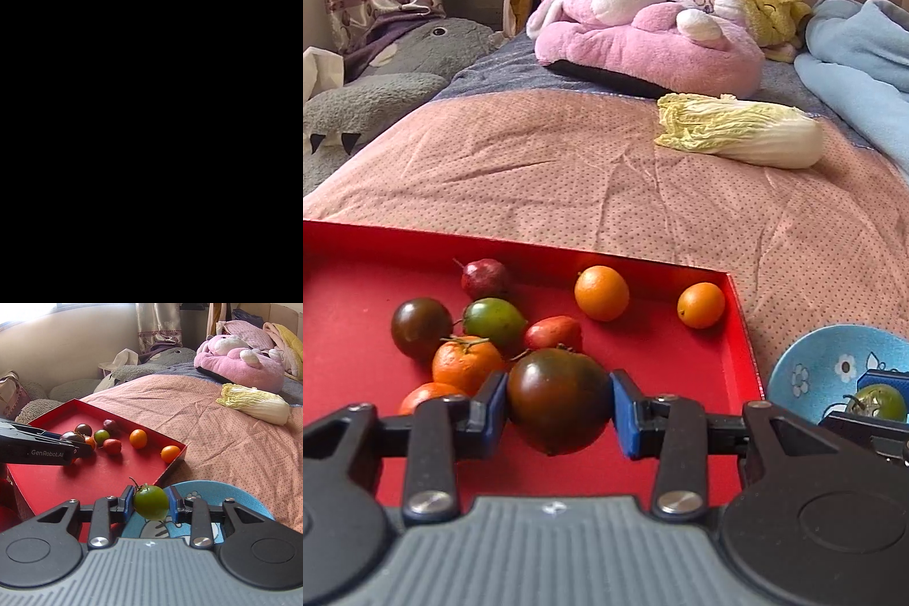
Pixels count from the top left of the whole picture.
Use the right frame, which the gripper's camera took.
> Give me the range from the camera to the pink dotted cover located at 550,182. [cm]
approximately 39.0 centimeters
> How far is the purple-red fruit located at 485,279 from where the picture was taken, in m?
approximately 0.258 meters
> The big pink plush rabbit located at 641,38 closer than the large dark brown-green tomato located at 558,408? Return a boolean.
false
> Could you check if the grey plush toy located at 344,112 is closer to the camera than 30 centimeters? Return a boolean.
false
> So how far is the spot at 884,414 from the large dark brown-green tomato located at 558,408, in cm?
approximately 13.3 centimeters
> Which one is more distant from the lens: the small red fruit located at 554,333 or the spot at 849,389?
the spot at 849,389
